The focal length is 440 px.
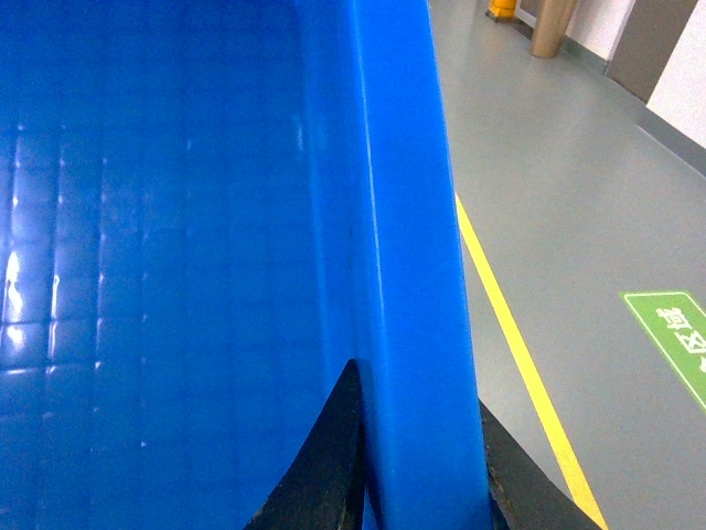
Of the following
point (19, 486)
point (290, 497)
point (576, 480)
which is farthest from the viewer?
point (576, 480)

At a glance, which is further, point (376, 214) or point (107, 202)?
point (107, 202)

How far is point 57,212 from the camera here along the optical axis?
21.7cm

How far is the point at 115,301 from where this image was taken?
0.691ft

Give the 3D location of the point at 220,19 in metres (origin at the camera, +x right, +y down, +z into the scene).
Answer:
(-0.076, -0.138, 0.237)

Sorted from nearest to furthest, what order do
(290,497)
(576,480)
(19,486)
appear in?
(290,497)
(19,486)
(576,480)

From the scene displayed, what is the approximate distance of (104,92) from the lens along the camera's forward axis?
229 mm

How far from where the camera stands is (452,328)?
2.71 inches

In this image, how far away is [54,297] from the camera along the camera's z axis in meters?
0.209

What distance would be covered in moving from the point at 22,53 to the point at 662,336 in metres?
1.811

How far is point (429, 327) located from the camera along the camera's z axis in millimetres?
69

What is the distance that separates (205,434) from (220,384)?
0.075ft

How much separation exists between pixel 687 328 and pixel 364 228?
189.0 centimetres

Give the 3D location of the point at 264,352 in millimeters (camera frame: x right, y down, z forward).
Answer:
(-47, 37, 212)

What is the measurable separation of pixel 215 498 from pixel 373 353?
0.553ft

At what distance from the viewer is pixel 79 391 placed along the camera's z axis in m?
0.202

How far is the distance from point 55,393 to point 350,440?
19.4cm

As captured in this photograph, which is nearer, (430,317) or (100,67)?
(430,317)

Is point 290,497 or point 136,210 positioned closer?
point 290,497

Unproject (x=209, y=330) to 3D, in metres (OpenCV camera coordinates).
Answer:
(-0.073, 0.026, 0.211)

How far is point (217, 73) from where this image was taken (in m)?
0.236

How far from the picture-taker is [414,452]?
65 millimetres
